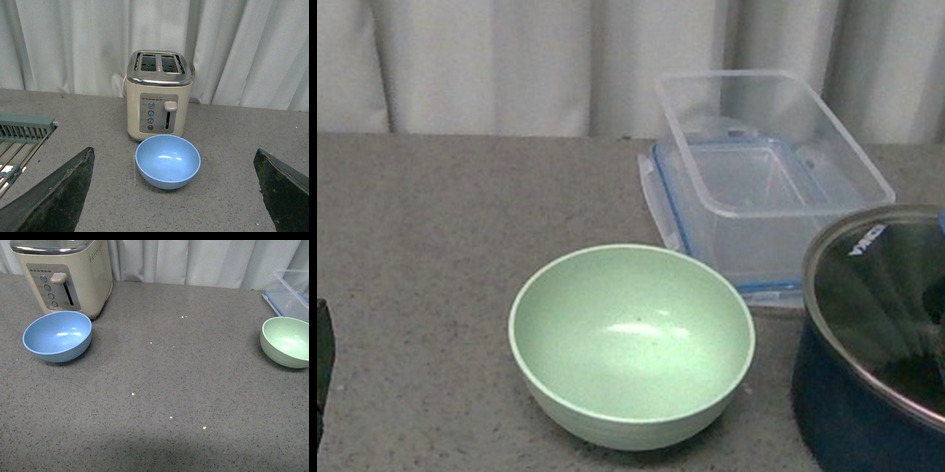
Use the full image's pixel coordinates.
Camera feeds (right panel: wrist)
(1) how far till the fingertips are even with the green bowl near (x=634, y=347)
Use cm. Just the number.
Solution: 25.7
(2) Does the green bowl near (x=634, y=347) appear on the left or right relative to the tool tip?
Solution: right
